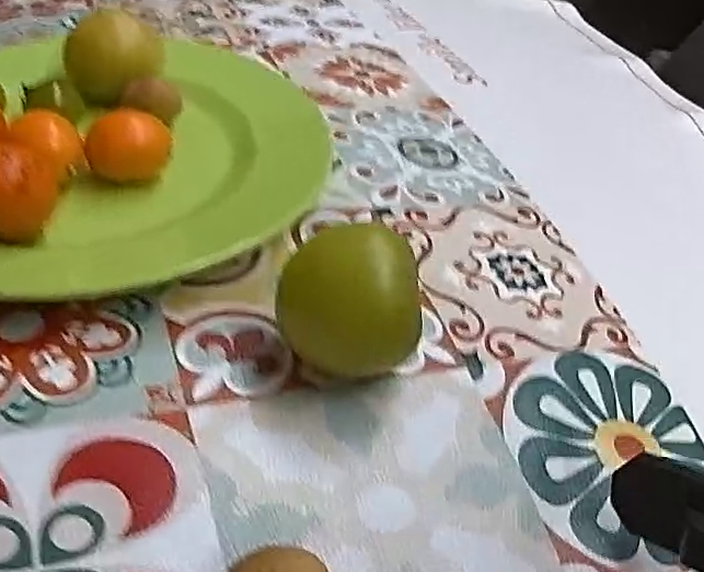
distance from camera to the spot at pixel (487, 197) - 324 millimetres
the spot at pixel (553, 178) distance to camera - 357 millimetres
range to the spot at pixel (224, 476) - 183 millimetres
